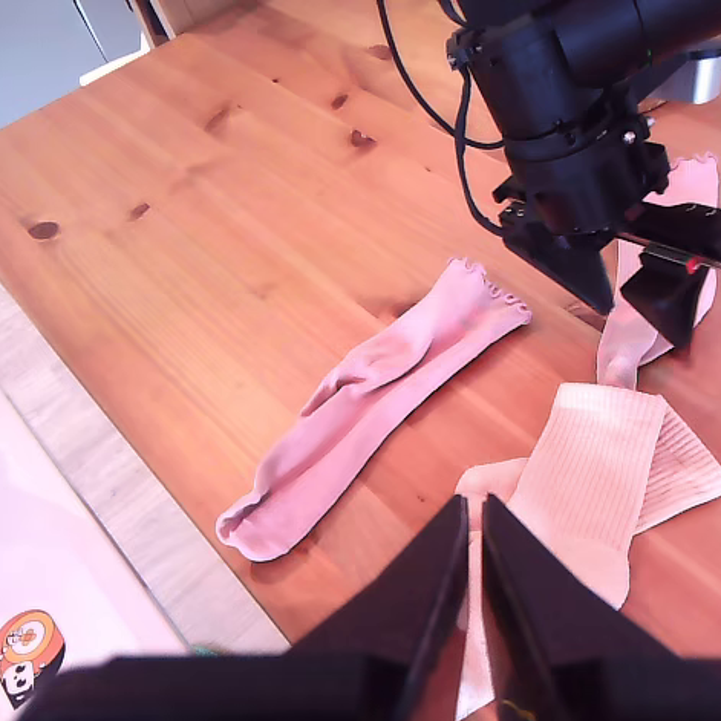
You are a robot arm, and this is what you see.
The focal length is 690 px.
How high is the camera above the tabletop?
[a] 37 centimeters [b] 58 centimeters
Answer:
[a]
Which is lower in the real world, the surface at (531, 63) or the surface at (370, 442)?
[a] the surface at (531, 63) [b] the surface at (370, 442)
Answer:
[b]
